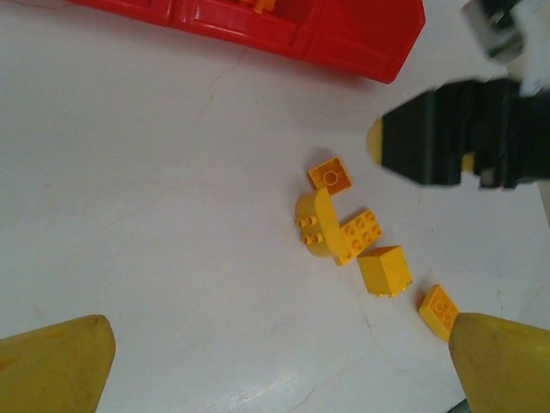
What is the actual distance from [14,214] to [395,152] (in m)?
0.247

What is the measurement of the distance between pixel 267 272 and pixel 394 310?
15.3 cm

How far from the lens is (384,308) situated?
1.131 ft

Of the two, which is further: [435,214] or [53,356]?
[435,214]

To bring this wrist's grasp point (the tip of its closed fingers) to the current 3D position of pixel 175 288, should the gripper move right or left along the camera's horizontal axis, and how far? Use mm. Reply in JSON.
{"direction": "left", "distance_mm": 75}

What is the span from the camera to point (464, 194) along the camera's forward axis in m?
0.451

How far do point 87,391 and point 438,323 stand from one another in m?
0.356

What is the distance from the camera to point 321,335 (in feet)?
0.991

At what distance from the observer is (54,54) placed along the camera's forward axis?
236 mm

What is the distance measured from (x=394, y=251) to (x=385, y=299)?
5.9cm

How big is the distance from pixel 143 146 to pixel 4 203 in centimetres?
9.4

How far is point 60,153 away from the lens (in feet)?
0.746

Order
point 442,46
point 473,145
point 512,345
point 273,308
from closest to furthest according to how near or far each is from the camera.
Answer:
point 512,345 < point 473,145 < point 273,308 < point 442,46

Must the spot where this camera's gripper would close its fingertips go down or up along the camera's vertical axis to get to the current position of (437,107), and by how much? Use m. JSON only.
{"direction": "up", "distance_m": 0.095}

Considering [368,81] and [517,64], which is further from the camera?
[368,81]

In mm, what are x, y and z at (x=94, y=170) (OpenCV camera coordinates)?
(-127, -25, 236)

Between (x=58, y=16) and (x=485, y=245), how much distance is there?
52.6 cm

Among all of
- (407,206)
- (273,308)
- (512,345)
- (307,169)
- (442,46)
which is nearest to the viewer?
(512,345)

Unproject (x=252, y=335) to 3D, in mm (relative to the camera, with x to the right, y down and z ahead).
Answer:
(-19, 104, 270)

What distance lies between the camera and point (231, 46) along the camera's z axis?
31.0 centimetres

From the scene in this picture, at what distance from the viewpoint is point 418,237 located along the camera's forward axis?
389 mm

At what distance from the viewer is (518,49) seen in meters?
0.202

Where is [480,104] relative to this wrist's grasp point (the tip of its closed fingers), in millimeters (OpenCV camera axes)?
(117, -93, 99)

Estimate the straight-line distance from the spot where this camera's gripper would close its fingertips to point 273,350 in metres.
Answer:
0.202

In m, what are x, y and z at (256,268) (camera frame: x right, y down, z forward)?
(-0.016, 0.052, 0.283)

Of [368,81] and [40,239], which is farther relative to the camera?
[368,81]

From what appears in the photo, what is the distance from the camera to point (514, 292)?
469 mm
